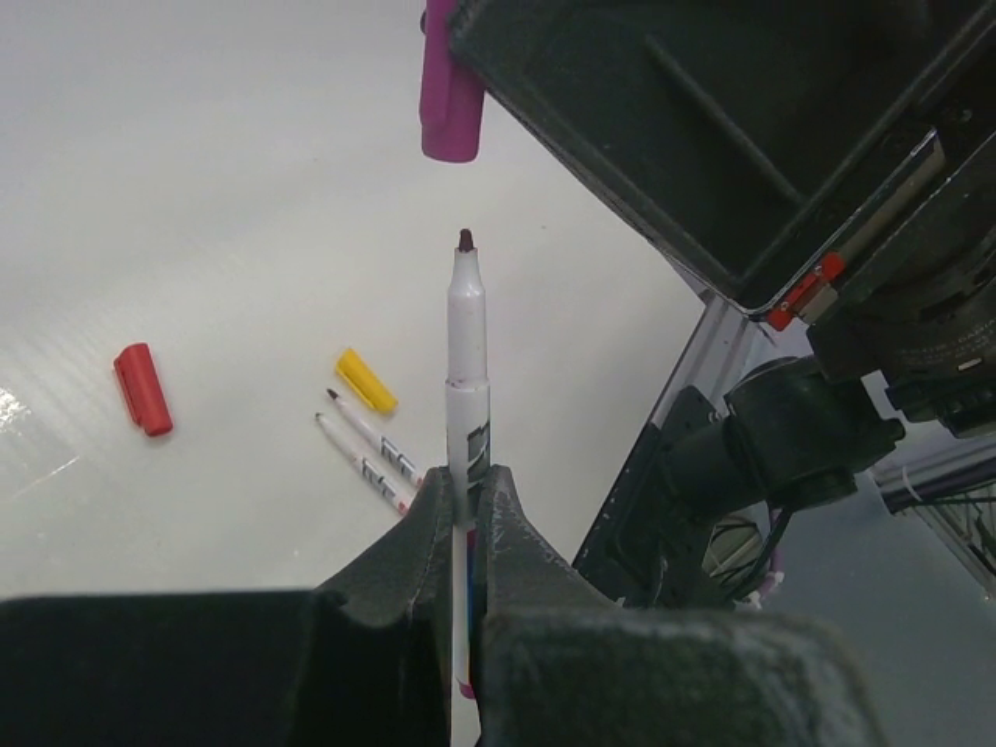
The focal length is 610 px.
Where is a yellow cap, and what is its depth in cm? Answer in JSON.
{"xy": [350, 366], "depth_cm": 33.1}
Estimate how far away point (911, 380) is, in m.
0.231
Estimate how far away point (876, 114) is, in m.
0.121
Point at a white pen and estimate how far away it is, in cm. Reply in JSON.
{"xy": [354, 419], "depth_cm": 32.3}
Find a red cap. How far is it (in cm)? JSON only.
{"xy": [133, 366], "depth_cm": 26.2}
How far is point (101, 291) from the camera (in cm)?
27.7
